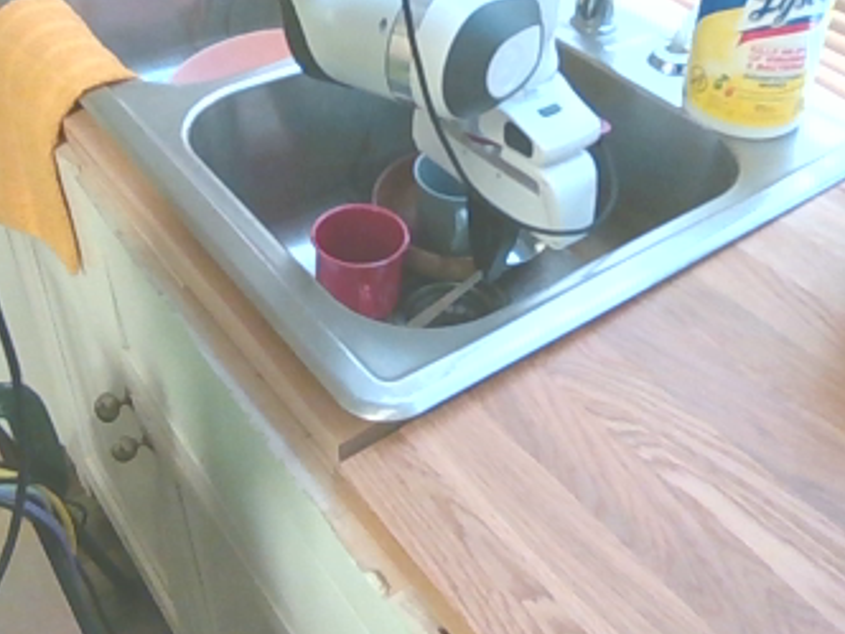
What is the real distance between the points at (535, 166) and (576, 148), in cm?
3.4
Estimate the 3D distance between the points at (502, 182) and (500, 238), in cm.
7.2
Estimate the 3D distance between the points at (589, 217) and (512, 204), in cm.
6.5
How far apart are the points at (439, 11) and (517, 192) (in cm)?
20.3
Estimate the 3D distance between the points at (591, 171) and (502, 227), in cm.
11.9
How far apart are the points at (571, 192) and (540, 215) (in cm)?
3.8
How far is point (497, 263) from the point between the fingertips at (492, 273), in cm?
2.3
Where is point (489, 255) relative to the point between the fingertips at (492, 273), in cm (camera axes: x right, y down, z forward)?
-0.5, -1.8, -2.9
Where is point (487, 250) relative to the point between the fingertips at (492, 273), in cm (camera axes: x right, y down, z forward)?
-0.7, -2.3, -2.8
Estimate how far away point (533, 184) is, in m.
0.79
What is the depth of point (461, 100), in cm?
66.8
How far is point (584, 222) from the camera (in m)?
0.79
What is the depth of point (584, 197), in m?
0.77
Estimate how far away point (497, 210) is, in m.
0.85
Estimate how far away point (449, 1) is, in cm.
65.9
